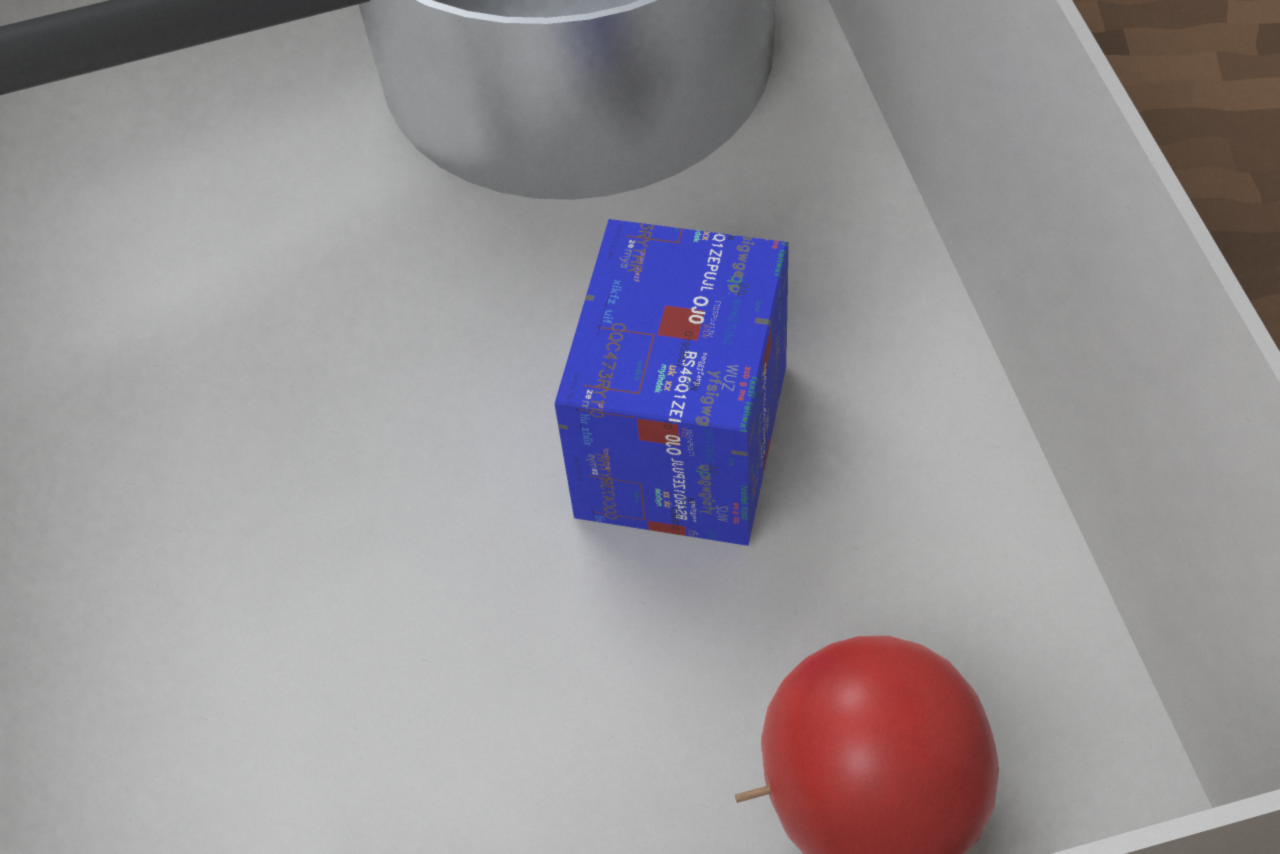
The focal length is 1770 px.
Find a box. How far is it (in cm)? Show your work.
Position in the image: (675, 380)
Edges: (647, 529), (694, 230)
Apparent size = √((694 - 647)² + (529 - 230)²) = 303 px
Physical size ≈ 10.2 cm
Depth = focal length · physical size / apparent size = 1770 · 10.2 / 303 = 59.6 cm
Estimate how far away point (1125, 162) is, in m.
0.487
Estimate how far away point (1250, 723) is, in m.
0.498
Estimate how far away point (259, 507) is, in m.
0.624
